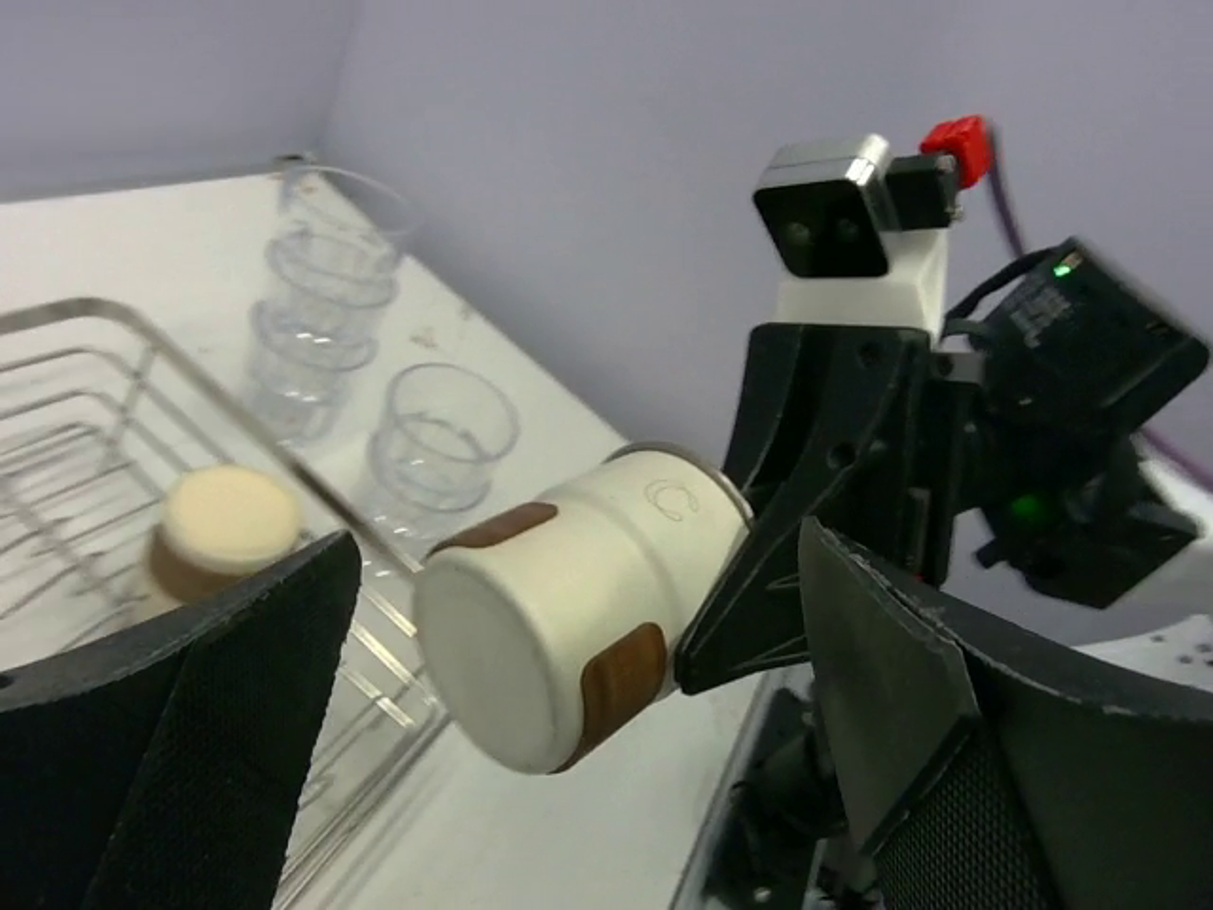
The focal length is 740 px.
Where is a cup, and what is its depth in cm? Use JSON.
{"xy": [554, 607], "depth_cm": 18.0}
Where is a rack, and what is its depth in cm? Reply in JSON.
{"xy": [107, 408], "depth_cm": 48.4}
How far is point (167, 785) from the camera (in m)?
0.08
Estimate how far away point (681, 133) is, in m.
0.69
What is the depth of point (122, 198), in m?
0.63
